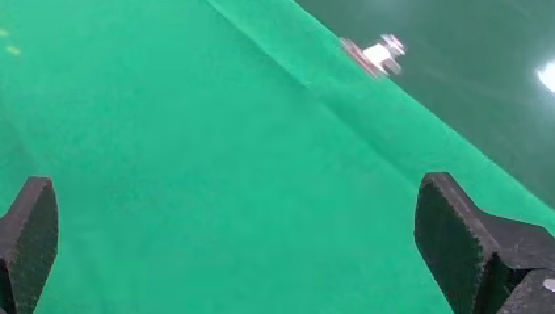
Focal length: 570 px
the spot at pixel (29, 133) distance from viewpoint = 67.3 centimetres
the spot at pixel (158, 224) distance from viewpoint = 57.1 centimetres
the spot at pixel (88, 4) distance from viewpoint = 84.5 centimetres
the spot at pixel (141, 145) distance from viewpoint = 64.2 centimetres
